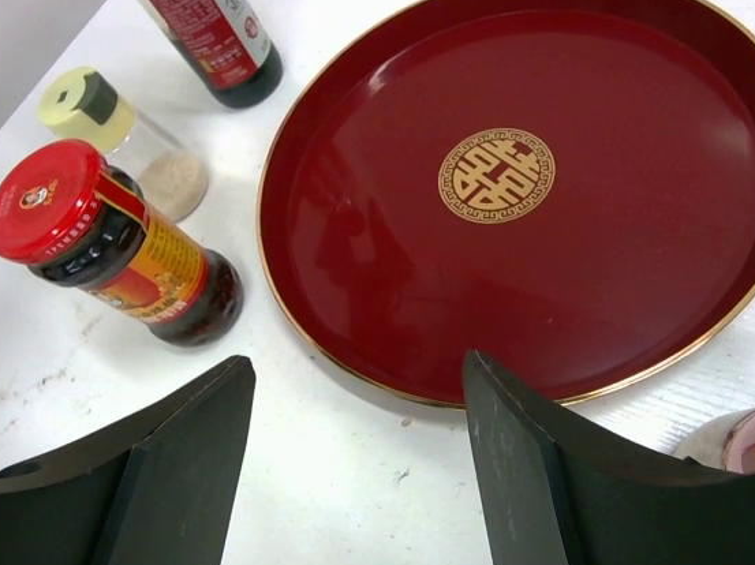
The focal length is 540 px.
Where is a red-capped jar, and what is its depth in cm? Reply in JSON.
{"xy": [67, 216], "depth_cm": 23.3}
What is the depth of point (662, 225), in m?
0.28
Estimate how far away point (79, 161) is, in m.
0.25
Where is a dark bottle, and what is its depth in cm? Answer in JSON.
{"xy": [195, 0], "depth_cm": 34.9}
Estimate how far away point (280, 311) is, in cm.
34.2
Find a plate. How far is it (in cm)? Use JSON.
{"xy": [544, 174], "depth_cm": 31.9}
